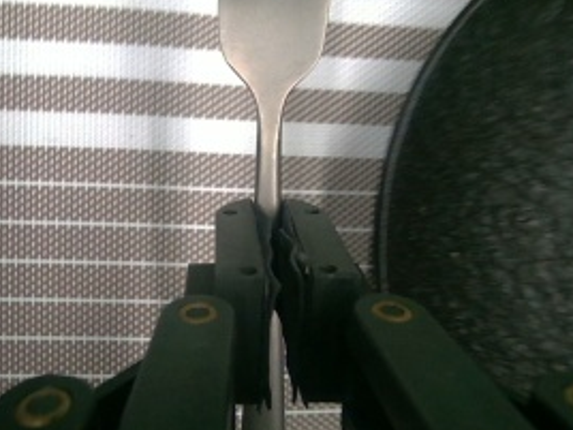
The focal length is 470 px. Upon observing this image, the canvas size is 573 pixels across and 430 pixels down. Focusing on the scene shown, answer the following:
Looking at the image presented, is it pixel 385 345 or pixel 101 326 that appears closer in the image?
pixel 385 345

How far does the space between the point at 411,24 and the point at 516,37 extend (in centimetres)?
3.2

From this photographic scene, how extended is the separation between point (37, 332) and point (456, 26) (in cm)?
16.3

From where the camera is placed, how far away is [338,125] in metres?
0.16

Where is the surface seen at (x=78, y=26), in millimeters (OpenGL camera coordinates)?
(-66, 60, -139)

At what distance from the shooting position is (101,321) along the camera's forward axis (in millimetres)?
150

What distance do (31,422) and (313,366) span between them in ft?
0.14

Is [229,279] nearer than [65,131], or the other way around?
[229,279]

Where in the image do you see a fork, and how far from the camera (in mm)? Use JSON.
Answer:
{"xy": [272, 56], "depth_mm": 103}

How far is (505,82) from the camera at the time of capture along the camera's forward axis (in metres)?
0.16

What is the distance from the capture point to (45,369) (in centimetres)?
14.7

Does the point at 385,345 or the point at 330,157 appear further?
the point at 330,157

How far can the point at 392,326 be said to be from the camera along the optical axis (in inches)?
2.72

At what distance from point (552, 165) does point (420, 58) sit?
57 millimetres

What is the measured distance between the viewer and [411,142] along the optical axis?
0.481ft

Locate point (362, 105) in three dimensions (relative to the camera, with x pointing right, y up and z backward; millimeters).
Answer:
(25, 37, -162)

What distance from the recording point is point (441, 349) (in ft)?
0.21

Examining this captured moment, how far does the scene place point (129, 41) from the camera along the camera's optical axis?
14.3cm
